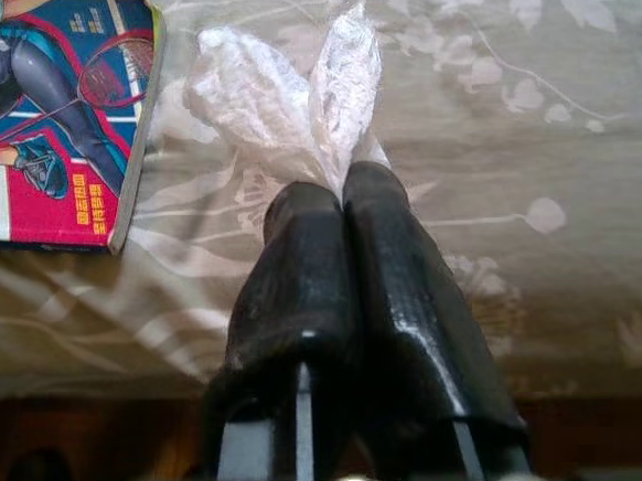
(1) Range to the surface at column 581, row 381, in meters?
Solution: 0.265 m.
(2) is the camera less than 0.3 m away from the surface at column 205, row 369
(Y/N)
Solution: Y.
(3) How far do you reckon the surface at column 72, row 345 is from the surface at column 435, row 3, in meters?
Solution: 0.297 m.
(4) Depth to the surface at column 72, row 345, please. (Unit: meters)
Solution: 0.242 m.
